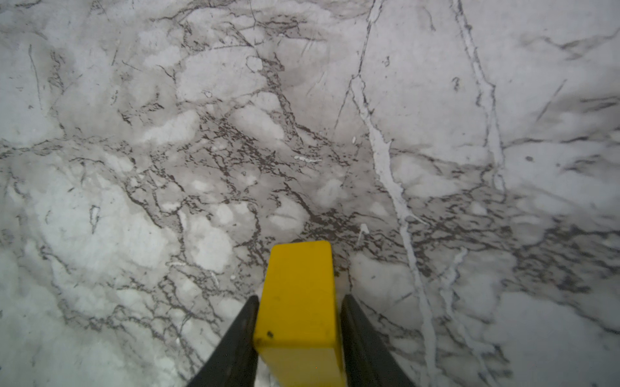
1. Camera-to-spot at (134, 134) range? Measure in cm. Number only.
13.8
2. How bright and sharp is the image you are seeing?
Rather dim and slightly soft
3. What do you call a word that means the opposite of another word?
It is called an antonym.
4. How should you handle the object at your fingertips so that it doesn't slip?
Keep a firm, even grip on both of its sides and move it smoothly.
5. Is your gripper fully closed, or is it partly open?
Partly open, around an object
6. Which is closer: the spot at (299, 274), the spot at pixel (140, 231)?
spot at (299, 274)
